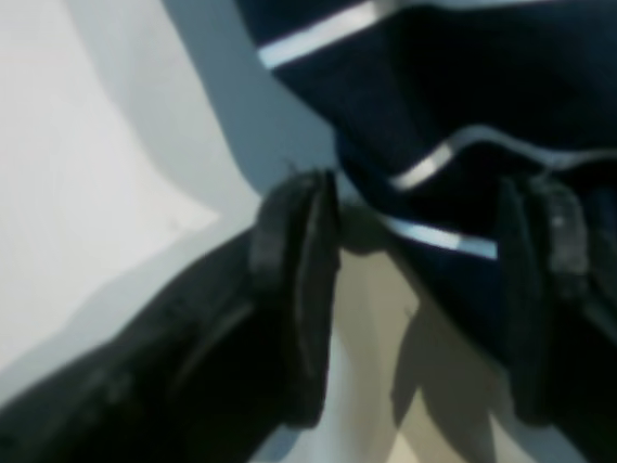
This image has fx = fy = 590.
The surface at (603, 140) has a depth from the camera of 100 millimetres.
The surface at (84, 25) has a depth from the camera of 125 millimetres.
The photo places the surface at (373, 134) at a depth of 105 millimetres.
The surface at (603, 140) lies at a distance from the surface at (206, 235) of about 78 millimetres.
The surface at (206, 235) appears at a camera distance of 123 millimetres.
The distance from the camera to the surface at (605, 107) is 98 millimetres.
Between the surface at (448, 255) and the surface at (588, 412), the one closer to the camera is the surface at (588, 412).
The real-world distance between the surface at (448, 255) and the surface at (605, 107) is approximately 39 millimetres.
